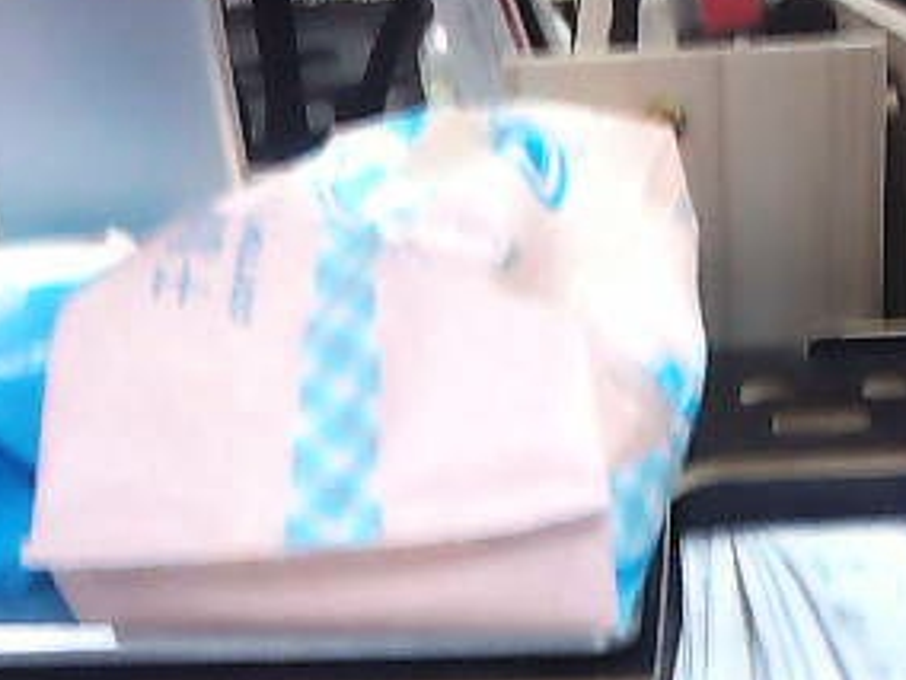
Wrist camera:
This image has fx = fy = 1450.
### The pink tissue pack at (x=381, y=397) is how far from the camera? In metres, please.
It's roughly 0.268 metres from the lens.

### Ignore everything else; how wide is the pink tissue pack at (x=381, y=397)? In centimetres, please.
I'd estimate 13.6 centimetres.

